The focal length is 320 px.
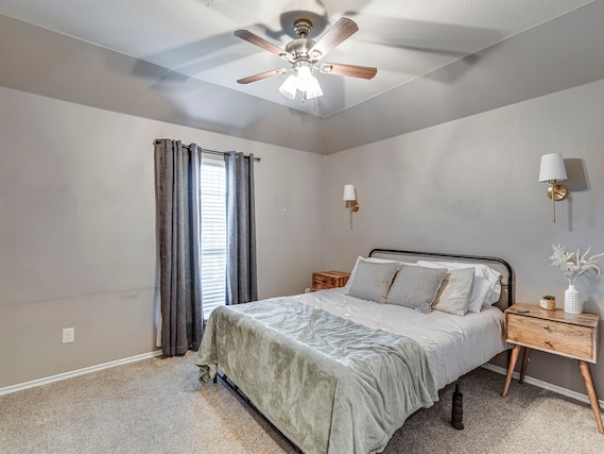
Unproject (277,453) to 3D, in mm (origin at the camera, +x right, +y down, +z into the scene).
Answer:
(-147, 1375, 1946)

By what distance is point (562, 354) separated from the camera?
2.22 metres

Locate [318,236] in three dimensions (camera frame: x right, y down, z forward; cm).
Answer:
(27, 15, 492)

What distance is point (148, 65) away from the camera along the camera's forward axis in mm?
2859

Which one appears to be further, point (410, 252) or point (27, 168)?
point (410, 252)

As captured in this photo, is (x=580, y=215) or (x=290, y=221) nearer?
(x=580, y=215)

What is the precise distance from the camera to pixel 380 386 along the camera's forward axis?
1643 millimetres

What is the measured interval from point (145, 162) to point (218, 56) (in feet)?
4.45

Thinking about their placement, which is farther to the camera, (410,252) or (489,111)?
(410,252)

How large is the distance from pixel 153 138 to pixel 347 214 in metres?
2.64

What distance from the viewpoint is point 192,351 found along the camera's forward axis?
140 inches

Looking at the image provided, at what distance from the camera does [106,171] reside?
3156mm

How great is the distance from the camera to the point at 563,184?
8.57ft

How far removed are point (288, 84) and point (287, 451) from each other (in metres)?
2.42

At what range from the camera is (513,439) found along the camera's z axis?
6.72 ft

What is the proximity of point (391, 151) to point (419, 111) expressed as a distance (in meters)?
0.67

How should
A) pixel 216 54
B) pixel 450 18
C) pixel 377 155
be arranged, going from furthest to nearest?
pixel 377 155, pixel 216 54, pixel 450 18

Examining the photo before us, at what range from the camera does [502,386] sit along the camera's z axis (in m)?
2.74

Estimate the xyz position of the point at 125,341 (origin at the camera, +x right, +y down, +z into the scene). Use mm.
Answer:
(-1781, 1160, 3267)

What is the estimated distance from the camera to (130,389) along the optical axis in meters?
2.74

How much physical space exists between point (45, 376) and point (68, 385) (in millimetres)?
240

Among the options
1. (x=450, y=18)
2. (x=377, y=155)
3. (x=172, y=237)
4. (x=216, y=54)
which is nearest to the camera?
(x=450, y=18)

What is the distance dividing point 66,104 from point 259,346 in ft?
9.08
